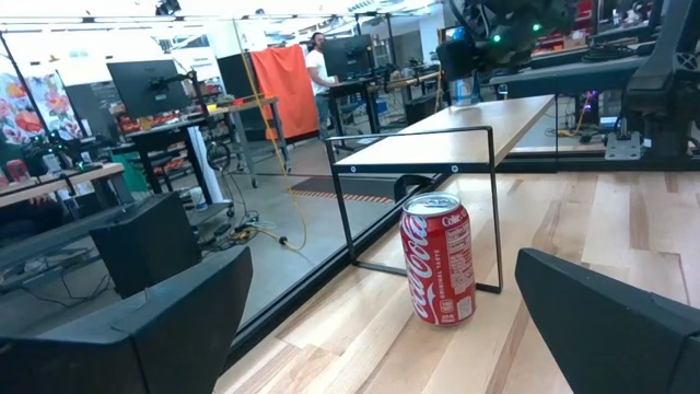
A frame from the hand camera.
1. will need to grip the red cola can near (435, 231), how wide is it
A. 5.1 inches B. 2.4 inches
B
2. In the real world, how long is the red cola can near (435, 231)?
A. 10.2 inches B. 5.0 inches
B
